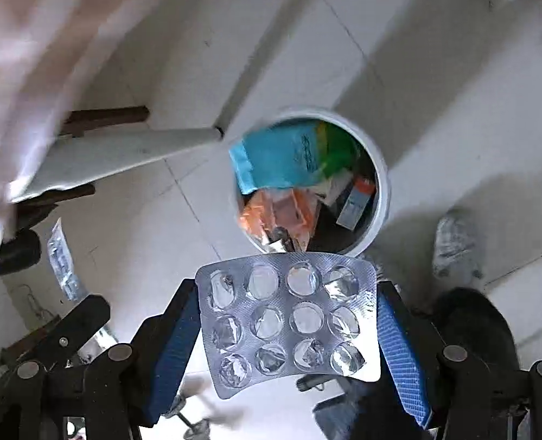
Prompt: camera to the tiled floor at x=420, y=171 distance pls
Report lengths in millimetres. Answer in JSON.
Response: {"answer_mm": 665}

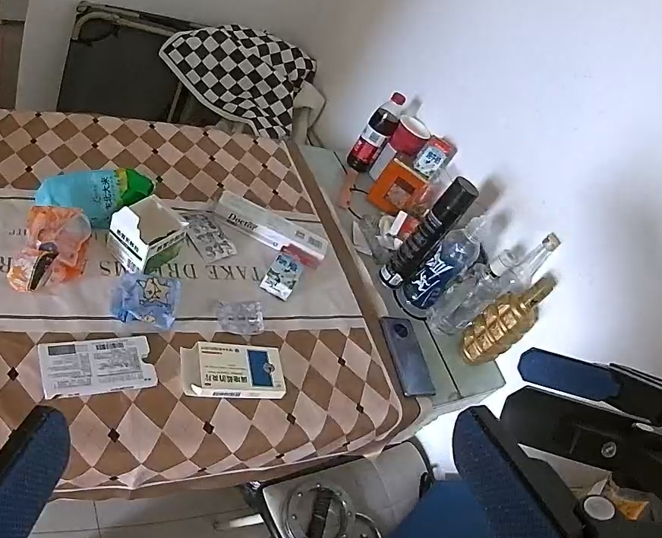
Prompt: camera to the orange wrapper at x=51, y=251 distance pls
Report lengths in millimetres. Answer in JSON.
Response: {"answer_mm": 525}

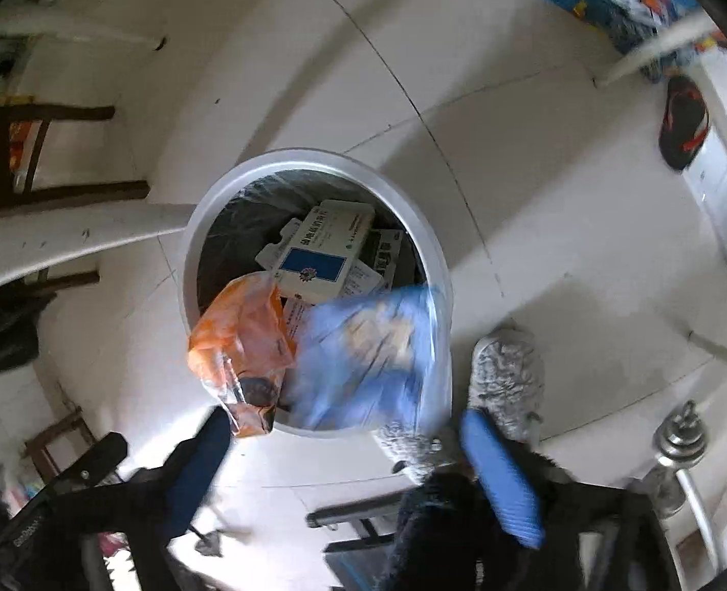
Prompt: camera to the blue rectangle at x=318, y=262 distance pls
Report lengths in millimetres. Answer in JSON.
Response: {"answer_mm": 279}

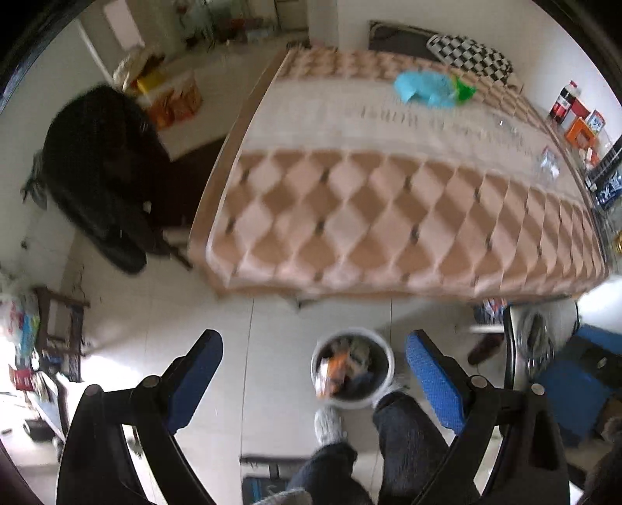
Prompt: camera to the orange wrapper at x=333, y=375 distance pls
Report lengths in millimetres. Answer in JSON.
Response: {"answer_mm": 628}

